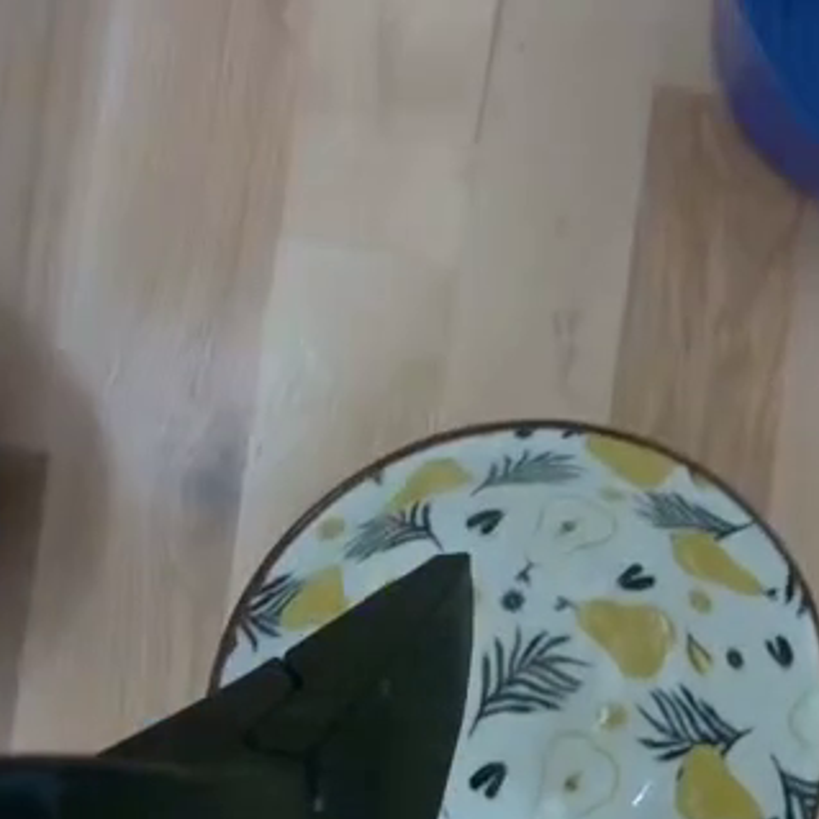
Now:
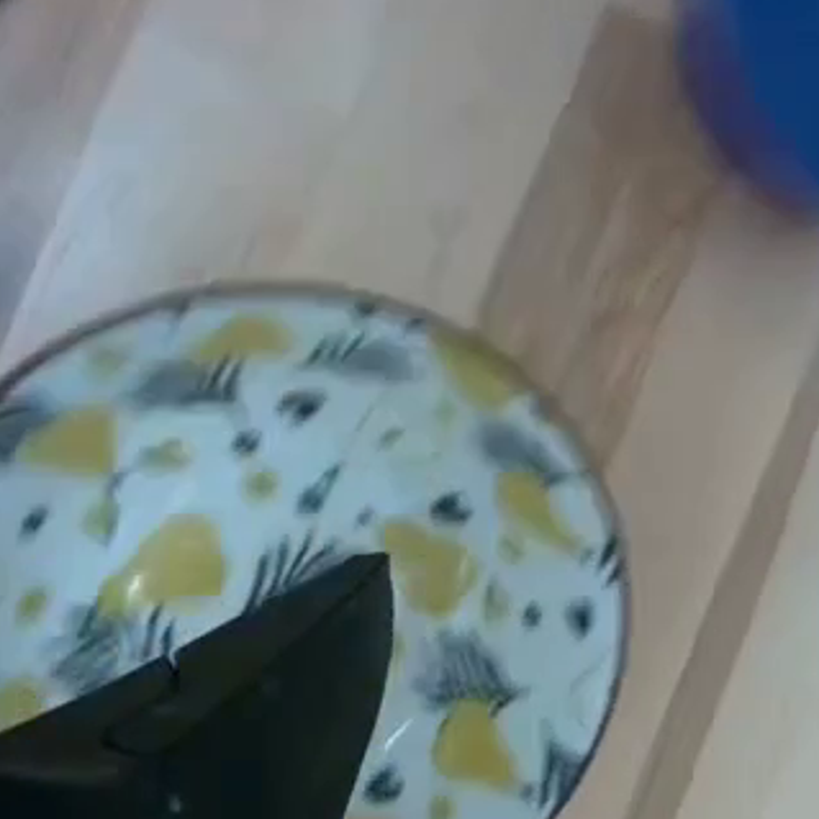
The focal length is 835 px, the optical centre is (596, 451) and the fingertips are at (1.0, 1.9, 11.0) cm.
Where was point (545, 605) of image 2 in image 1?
[745, 646]
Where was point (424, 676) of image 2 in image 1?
[649, 735]
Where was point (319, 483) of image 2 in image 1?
[515, 584]
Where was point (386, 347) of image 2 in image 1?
[546, 459]
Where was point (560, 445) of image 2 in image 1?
[723, 503]
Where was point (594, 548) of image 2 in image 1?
[778, 585]
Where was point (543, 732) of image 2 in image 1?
[774, 766]
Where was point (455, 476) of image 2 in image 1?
[633, 548]
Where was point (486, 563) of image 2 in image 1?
[681, 619]
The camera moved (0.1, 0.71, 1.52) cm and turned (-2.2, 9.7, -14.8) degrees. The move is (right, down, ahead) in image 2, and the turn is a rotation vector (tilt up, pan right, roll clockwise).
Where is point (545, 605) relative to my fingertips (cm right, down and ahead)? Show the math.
Match in image 1: (745, 646)
Lens distortion: small
With the camera's turn undone = (745, 646) rotated by (2.2, -9.7, 14.8) degrees = (554, 624)
Parallax in y = 624 − 605 = 19 px
Pixels from centre = 624 − 451 = 173 px
Depth = (focal length × move down − pixels from centre × move ahead) ÷ parallax = (835 × 0.71 − 173 × 1.52) ÷ 19 = (592.85 − 262.96) ÷ 19 = 329.89 ÷ 19 = 17.4 cm
Right of the camera = (x − centre x) × depth ÷ focal length = (545 − 596) × 17.4 ÷ 835 = -1.1 cm
Down from the camera = (y − centre y) × depth ÷ focal length = (605 − 451) × 17.4 ÷ 835 = 3.2 cm
From the fingertips = (right, down, depth) − fingertips = (-1.1, 3.2, 17.4) − (1.0, 1.9, 11.0) = (-2.1, 1.3, 6.4) cm
If I closed now, would that point be between the fingertips? no
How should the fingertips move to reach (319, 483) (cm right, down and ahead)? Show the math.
Match in image 1: (515, 584)
Lens distortion: small
With the camera's turn undone = (515, 584) rotated by (2.2, -9.7, 14.8) degrees = (342, 511)
Parallax in y = 511 − 483 = 28 px
Pixels from centre = 511 − 451 = 60 px
Depth = (focal length × move down − pixels from centre × move ahead) ÷ parallax = (835 × 0.71 − 60 × 1.52) ÷ 28 = (592.85 − 91.2) ÷ 28 = 501.65 ÷ 28 = 17.9 cm
Right of the camera = (x − centre x) × depth ÷ focal length = (319 − 596) × 17.9 ÷ 835 = -5.9 cm
Down from the camera = (y − centre y) × depth ÷ focal length = (483 − 451) × 17.9 ÷ 835 = 0.7 cm
From the fingertips = (right, down, depth) − fingertips = (-5.9, 0.7, 17.9) − (1.0, 1.9, 11.0) = (-6.9, -1.2, 6.9) cm
If I closed now, would that point be between the fingertips? no
